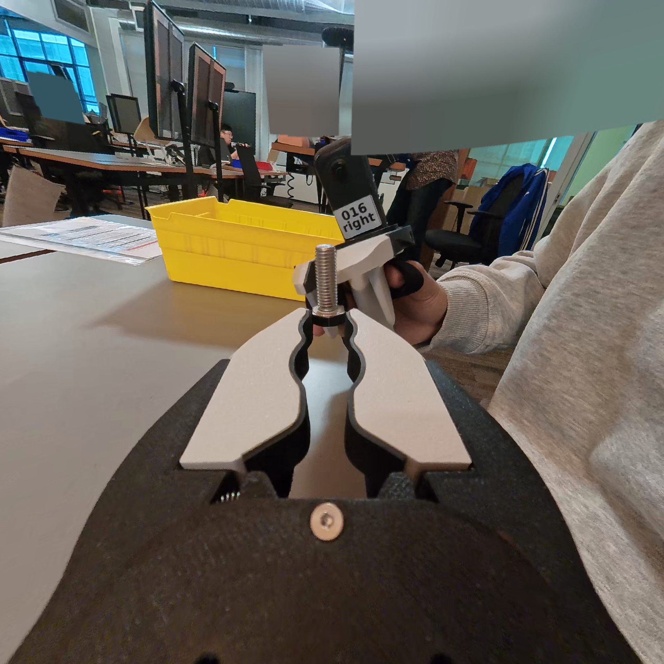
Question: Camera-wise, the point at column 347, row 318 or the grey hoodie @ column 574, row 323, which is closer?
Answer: the point at column 347, row 318

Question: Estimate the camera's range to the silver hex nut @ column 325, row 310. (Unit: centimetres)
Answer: 13.2 centimetres

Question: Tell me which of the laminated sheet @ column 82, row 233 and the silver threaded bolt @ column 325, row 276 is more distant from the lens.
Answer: the laminated sheet

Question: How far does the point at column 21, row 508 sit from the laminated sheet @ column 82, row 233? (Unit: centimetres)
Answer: 59.8 centimetres

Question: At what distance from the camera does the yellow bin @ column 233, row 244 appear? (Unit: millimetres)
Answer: 378 millimetres

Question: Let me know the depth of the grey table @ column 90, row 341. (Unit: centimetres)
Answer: 28.1 centimetres

